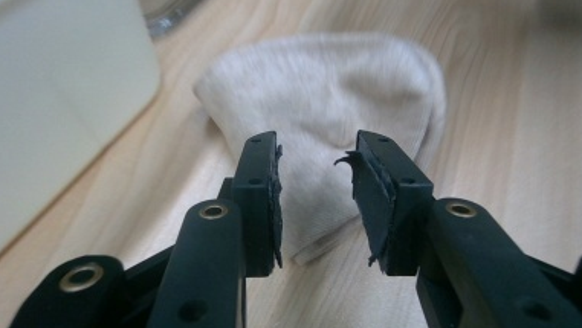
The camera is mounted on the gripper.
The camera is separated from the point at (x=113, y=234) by 132 millimeters.
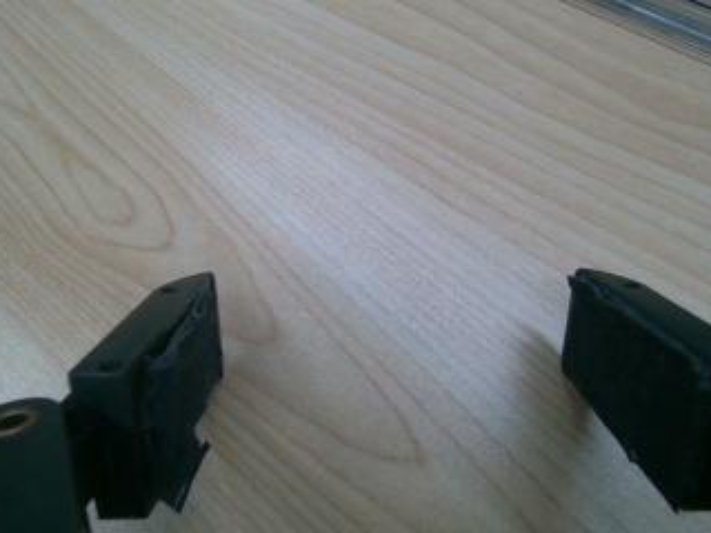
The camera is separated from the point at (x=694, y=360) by 61 millimeters.
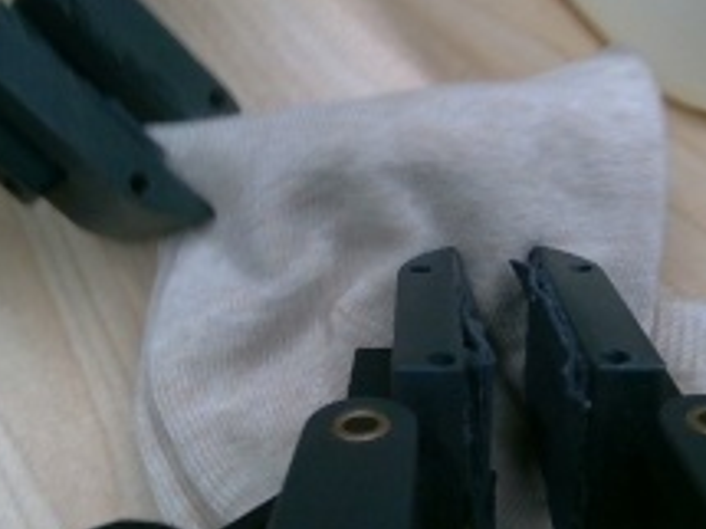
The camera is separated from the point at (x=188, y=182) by 102 millimeters.
